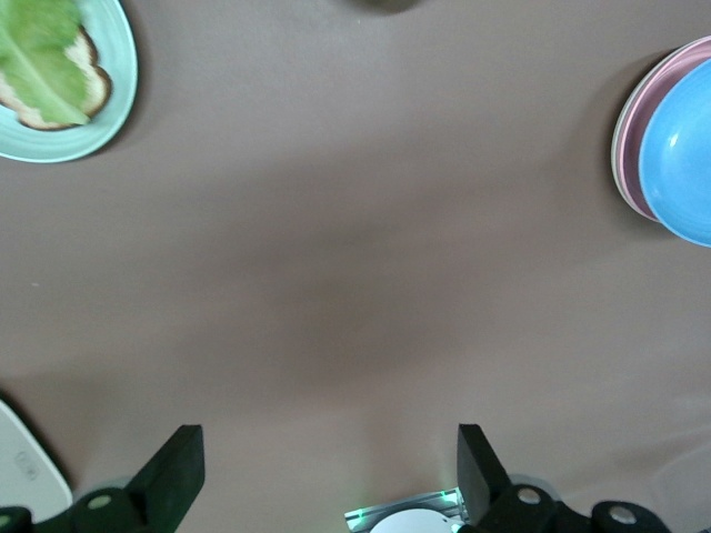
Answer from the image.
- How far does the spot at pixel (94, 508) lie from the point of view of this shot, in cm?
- 10.1 cm
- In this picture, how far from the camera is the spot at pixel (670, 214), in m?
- 0.484 m
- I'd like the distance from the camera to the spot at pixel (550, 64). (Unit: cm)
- 44.3 cm
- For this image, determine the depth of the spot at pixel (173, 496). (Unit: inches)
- 5.0 in
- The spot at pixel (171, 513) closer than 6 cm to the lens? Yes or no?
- no
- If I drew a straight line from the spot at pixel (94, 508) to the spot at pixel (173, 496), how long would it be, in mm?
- 29 mm
